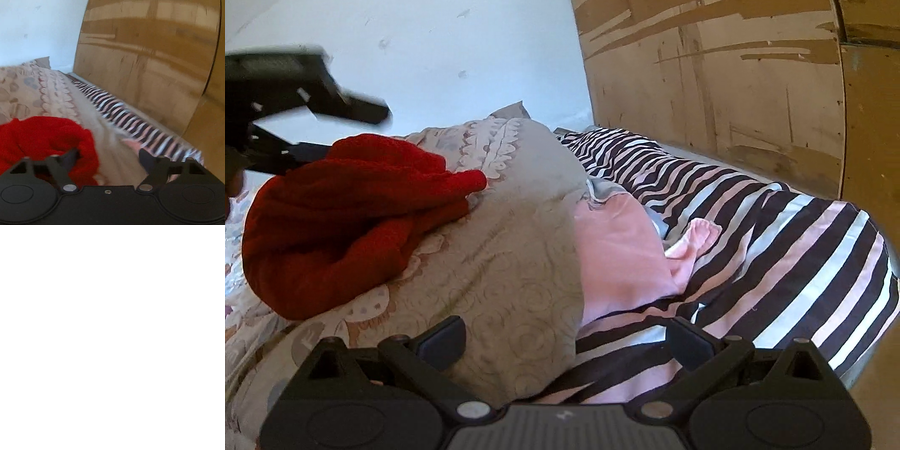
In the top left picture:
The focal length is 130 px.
Of the point at (x=18, y=59) and the patterned duvet seen at (x=11, y=97), is the latter farther from the camera?
(a) No
(b) Yes
=> (a)
Of the point at (x=185, y=136) and the point at (x=148, y=147), is the latter farther from the camera?
(a) Yes
(b) No
=> (b)
Of the point at (x=132, y=140) and the point at (x=181, y=89), is the latter farther from the camera?
(a) No
(b) Yes
=> (b)
Of the point at (x=119, y=54) and the point at (x=205, y=42), is the latter farther from the camera?
(a) No
(b) Yes
=> (a)
How far apart, point to point, are the patterned duvet seen at (x=11, y=97) and the point at (x=205, y=42)?
(a) 575 millimeters
(b) 896 millimeters
(c) 369 millimeters
=> (b)
